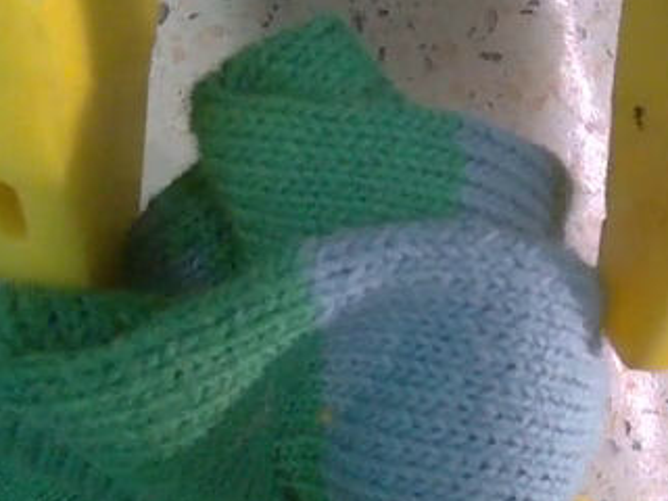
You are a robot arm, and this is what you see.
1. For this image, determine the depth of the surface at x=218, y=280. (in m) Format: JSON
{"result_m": 0.069}
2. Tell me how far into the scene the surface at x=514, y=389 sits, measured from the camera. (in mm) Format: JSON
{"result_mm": 61}
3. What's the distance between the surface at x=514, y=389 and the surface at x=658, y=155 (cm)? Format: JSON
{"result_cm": 2.5}
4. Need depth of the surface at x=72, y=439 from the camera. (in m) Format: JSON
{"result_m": 0.064}
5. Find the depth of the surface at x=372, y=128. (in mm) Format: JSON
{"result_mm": 63}
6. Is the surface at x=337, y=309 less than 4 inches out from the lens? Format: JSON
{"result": true}
